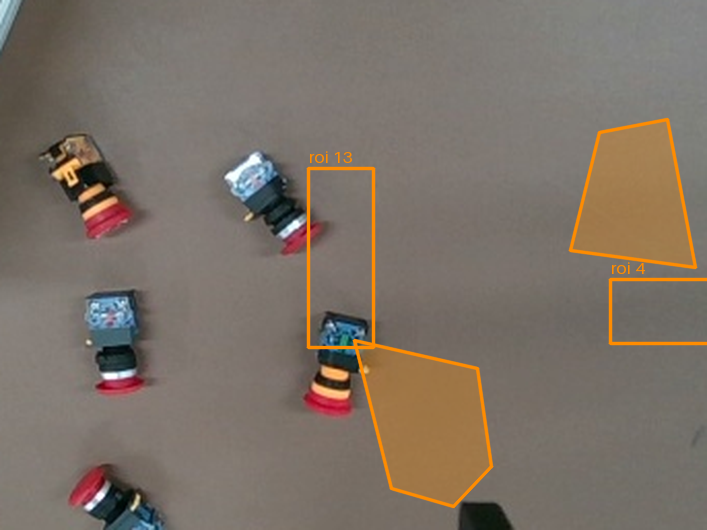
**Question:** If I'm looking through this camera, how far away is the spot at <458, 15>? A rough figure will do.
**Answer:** Close to 613 mm.

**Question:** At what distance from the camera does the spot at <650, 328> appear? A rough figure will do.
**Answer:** It's 666 mm away.

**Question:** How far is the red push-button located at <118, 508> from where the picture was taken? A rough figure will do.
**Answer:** About 637 mm.

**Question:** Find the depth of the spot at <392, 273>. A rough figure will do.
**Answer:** It's roughly 642 mm from the lens.

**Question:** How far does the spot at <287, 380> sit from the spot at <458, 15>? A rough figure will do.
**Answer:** Just about 315 mm.

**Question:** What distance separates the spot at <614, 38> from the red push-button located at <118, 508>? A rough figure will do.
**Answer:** About 538 mm apart.

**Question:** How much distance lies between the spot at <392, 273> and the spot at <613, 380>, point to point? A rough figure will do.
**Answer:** About 201 mm apart.

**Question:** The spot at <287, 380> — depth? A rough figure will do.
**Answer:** I'd say 649 mm.

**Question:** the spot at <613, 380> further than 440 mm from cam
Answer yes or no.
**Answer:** Yes.

